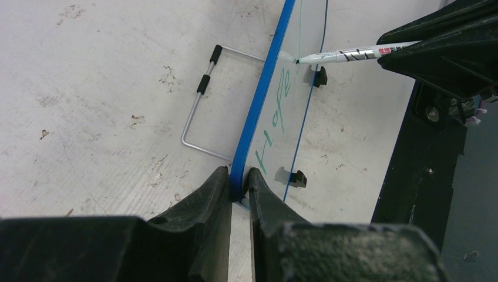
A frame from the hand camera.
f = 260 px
<question>Quick check: is the gripper on the right side of the marker located at column 372, row 52?
A: No B: Yes</question>
<answer>A</answer>
<question>In the wrist camera's frame, what's the left/right, up/down and forward/back translation from the marker located at column 372, row 52 to the board located at column 270, row 136?
A: left by 84 mm / down by 67 mm / back by 33 mm B: left by 84 mm / up by 67 mm / back by 33 mm C: right by 84 mm / up by 67 mm / back by 33 mm D: right by 84 mm / down by 67 mm / back by 33 mm</question>
<answer>A</answer>
